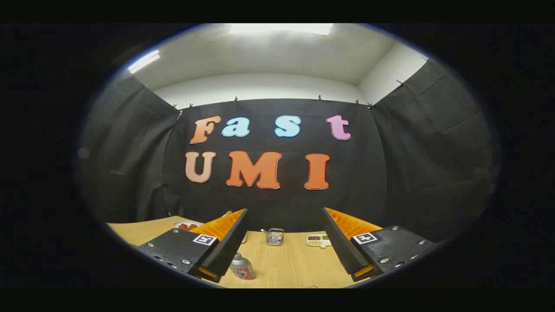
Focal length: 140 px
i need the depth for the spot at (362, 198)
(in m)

0.93

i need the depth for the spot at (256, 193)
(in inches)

38

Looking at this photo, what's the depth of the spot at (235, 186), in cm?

99

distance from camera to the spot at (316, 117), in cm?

110

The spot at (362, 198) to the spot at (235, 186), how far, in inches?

38

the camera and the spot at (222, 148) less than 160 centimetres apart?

yes

